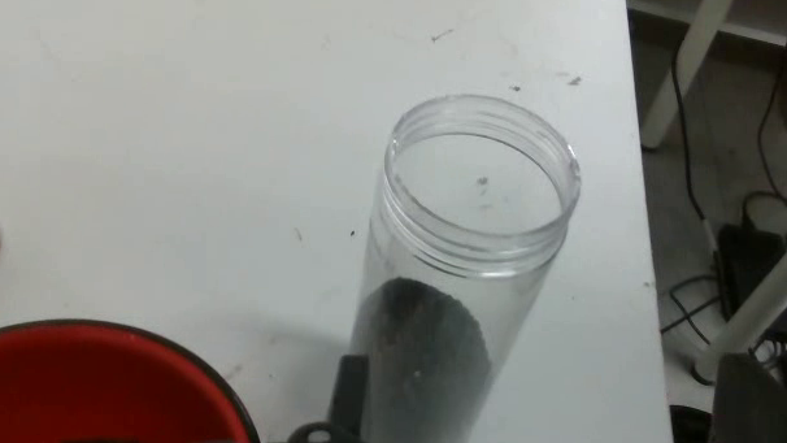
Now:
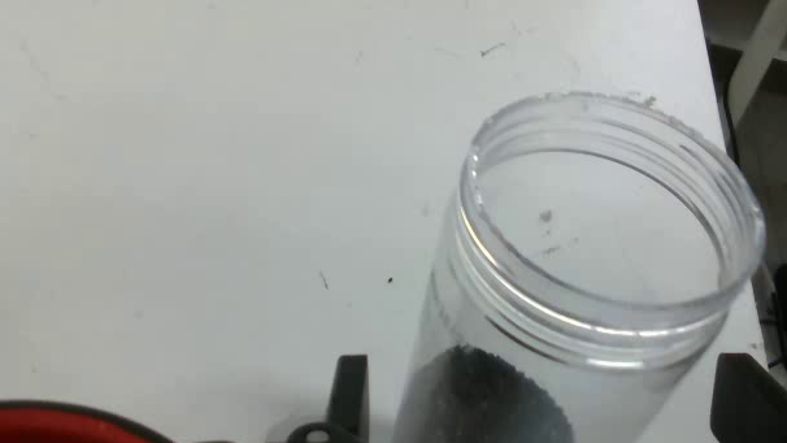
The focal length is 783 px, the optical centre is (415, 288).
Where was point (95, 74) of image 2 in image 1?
[99, 59]
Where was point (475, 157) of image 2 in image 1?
[395, 141]
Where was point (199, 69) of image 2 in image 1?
[188, 54]
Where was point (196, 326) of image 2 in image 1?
[195, 270]
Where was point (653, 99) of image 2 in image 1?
[579, 79]
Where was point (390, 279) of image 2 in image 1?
[352, 232]
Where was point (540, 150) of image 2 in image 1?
[443, 134]
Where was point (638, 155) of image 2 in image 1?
[510, 137]
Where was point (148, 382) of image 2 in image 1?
[158, 314]
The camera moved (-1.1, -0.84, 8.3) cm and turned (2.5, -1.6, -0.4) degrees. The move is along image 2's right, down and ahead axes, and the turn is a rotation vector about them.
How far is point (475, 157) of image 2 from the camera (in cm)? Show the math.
In image 1: (395, 141)
Lens distortion: small
With the camera's turn undone = (395, 141) rotated by (-2.5, 1.6, 0.4) degrees = (418, 176)
Disparity in x = 418 - 475 = -57 px
Pixels from centre = 418 - 415 = 3 px
Depth = (focal length × move right - pixels from centre × move ahead) / disparity = (783 × (-1.1) - 3 × 8.3) / (-57) = (-861.3 - 24.9) / (-57) = -886.2 / (-57) = 15.5 cm
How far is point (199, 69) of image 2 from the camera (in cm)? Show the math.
In image 1: (188, 54)
Lens distortion: small
With the camera's turn undone = (188, 54) rotated by (-2.5, 1.6, 0.4) degrees = (216, 91)
Disparity in y = 91 - 69 = 22 px
Pixels from centre = 91 - 288 = -197 px
Depth = (focal length × move down - pixels from centre × move ahead) / disparity = (783 × (-0.84) - (-197) × 8.3) / 22 = (-657.72 - (-1635.1)) / 22 = 977.38 / 22 = 44.4 cm
